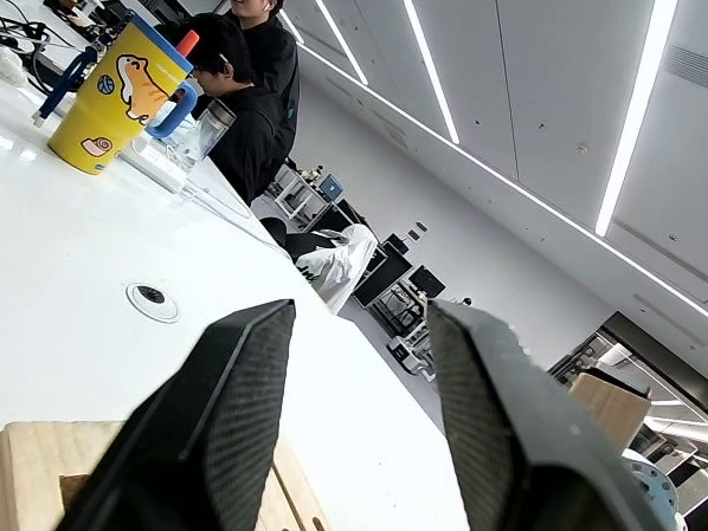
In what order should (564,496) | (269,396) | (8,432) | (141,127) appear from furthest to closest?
(141,127) > (8,432) > (269,396) > (564,496)

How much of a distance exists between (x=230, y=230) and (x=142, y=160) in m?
0.204

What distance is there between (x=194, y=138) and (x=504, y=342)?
1.003 metres

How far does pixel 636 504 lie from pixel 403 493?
0.494 m

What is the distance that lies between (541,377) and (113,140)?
60.1cm

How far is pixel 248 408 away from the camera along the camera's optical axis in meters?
0.068

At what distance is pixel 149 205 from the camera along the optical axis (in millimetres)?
584

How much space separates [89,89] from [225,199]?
515 mm

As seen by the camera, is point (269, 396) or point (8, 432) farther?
point (8, 432)

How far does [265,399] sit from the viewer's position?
7.7 centimetres

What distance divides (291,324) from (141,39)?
53.2 centimetres

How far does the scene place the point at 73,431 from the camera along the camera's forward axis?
0.638ft

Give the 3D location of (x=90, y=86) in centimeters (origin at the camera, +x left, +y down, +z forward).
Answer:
(33.7, -22.8, 47.4)

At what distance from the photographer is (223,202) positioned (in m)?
0.944

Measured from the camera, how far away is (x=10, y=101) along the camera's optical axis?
505 millimetres

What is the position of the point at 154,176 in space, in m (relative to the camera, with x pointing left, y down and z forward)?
(0.376, -0.166, 0.691)

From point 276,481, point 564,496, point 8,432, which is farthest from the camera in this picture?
point 276,481

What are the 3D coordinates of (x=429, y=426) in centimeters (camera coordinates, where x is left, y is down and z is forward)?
(-16.2, 34.8, 75.4)

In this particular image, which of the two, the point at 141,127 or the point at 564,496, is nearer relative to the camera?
the point at 564,496

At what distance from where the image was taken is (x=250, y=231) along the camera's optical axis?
0.917m

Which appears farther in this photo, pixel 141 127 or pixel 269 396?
pixel 141 127

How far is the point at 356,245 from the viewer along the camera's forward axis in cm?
163.1

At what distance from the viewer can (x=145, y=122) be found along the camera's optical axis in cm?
51.6
